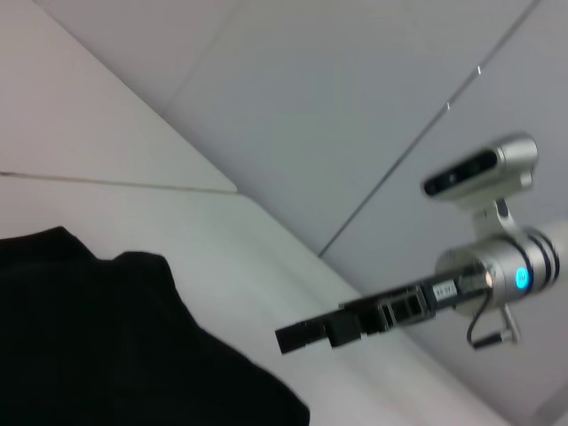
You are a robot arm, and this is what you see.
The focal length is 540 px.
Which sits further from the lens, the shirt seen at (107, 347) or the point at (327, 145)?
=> point at (327, 145)
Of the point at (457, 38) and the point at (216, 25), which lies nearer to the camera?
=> point at (457, 38)
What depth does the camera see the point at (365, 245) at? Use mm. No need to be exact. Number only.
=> 850
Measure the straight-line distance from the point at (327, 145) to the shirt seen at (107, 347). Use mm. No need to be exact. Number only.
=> 586
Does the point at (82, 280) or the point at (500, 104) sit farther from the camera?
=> point at (500, 104)
